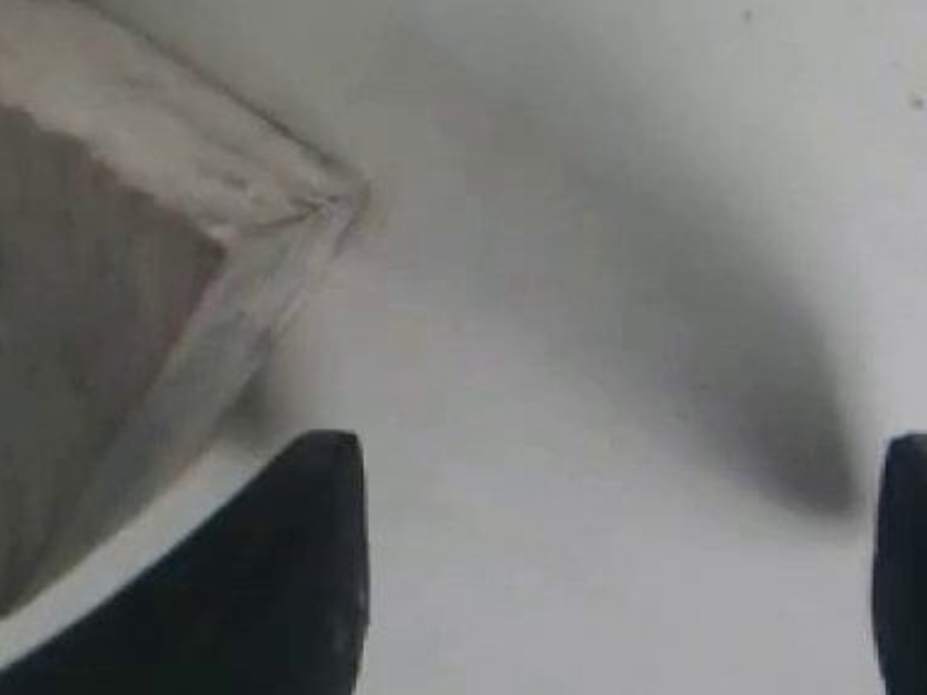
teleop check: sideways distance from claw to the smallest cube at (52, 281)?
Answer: 45 millimeters left
